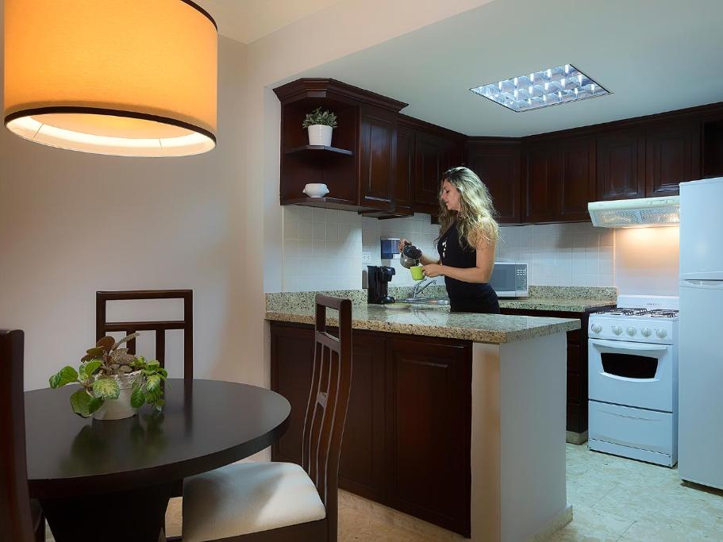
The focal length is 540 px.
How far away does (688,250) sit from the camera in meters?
2.98

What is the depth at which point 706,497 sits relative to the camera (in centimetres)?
284

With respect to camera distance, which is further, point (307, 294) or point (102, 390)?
point (307, 294)

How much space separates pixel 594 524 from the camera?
98.9 inches

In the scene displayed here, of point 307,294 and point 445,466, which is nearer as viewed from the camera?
point 445,466

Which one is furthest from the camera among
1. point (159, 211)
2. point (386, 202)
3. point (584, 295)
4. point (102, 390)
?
point (584, 295)

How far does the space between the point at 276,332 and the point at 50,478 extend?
6.92 feet

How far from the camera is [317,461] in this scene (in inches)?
66.9

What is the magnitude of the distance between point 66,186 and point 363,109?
171 cm

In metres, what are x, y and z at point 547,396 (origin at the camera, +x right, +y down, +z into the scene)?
(0.82, 0.56, 2.38)

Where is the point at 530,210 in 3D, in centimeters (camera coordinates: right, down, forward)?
(141, -50, 449)

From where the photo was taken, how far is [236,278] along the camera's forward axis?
322 cm

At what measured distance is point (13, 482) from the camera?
913mm

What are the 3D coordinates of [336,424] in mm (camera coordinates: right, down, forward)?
(-73, 455, 1601)

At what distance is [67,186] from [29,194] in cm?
17

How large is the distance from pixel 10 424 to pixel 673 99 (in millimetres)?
3885

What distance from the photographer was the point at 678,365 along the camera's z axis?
3.14m

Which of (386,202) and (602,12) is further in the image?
(386,202)

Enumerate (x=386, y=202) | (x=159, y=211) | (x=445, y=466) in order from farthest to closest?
(x=386, y=202)
(x=159, y=211)
(x=445, y=466)

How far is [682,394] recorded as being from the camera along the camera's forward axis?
300cm

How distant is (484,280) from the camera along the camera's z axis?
2822 millimetres

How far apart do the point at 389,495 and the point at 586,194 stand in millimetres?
2839

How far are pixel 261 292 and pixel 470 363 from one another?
144 cm
